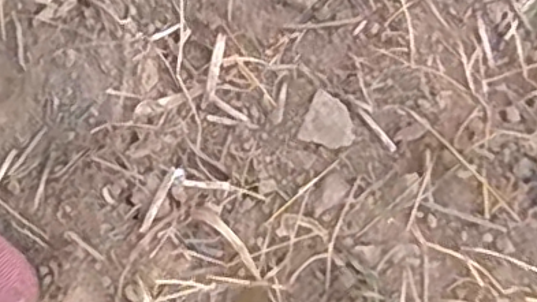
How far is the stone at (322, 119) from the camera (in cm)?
51.1
